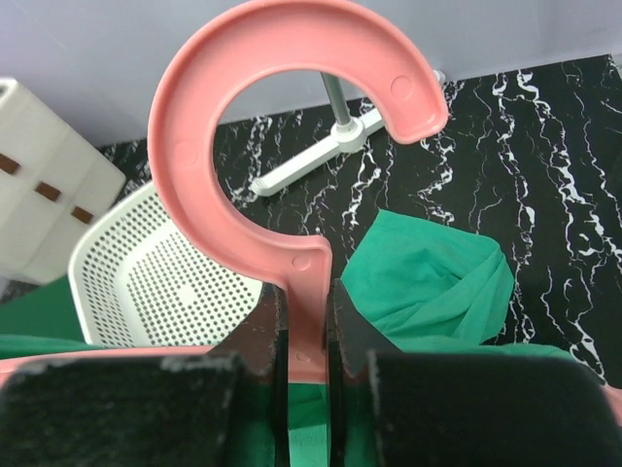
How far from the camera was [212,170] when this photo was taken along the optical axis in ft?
0.326

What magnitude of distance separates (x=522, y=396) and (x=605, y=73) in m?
0.721

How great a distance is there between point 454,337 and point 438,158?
0.295 m

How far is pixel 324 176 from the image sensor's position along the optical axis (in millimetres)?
636

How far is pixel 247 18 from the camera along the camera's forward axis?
0.274ft

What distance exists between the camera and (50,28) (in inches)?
25.65

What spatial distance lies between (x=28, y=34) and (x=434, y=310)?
0.812 m

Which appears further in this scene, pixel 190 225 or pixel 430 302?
pixel 430 302

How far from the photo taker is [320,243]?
11.1 centimetres

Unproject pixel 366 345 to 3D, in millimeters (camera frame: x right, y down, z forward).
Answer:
(11, 23, 82)

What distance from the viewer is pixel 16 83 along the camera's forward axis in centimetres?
61.8

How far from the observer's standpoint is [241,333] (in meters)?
0.091

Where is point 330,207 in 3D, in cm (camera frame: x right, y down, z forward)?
(2.5, -4.7, 59.9)

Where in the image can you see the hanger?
(194,117)

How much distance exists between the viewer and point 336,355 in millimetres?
77

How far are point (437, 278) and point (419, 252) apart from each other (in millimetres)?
40

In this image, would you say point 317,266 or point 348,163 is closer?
point 317,266

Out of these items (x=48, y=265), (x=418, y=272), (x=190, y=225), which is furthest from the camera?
(x=48, y=265)
